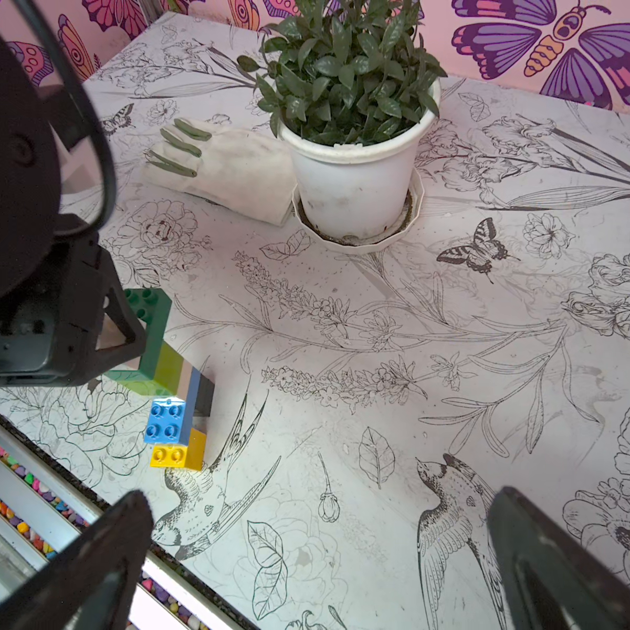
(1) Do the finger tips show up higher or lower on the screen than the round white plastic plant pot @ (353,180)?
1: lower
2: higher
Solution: 1
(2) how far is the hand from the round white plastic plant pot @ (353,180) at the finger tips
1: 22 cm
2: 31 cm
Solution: 2
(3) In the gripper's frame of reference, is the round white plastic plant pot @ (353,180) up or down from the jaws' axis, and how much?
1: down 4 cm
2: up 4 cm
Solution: 2
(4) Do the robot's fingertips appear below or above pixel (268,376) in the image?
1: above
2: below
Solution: 2
